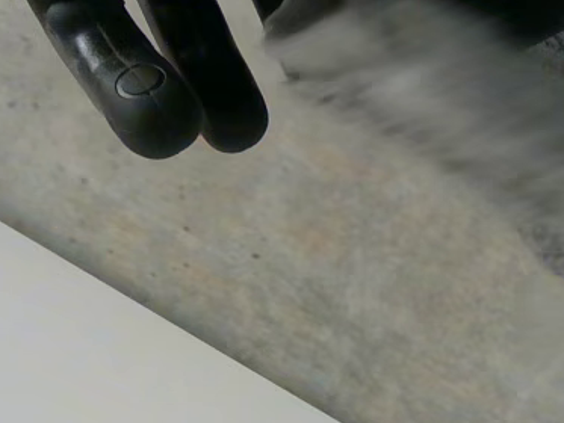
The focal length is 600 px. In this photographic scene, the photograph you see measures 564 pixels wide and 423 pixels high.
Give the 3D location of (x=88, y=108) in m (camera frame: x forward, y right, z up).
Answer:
(0.754, -0.242, 0.131)

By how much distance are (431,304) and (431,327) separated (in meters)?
0.025

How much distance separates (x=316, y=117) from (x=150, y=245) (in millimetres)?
260

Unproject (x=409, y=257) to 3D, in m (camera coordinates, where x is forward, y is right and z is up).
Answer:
(0.662, 0.142, -0.051)

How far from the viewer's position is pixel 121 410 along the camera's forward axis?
0.644 metres

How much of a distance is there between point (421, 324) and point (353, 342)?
8.1cm

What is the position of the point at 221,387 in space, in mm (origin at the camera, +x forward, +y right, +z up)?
(703, -67, -200)

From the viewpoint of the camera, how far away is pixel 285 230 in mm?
698

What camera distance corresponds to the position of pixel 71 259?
77.3 centimetres

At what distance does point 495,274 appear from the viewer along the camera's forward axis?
638 millimetres

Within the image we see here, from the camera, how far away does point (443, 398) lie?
66.7 cm

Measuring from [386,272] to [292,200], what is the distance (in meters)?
0.135

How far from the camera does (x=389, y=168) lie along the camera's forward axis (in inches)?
25.91

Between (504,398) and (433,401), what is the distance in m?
0.077

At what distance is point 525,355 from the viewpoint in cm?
63.7

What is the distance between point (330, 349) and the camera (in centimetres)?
69.7

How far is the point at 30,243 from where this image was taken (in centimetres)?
78.0

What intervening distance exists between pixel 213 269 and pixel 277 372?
0.142 metres
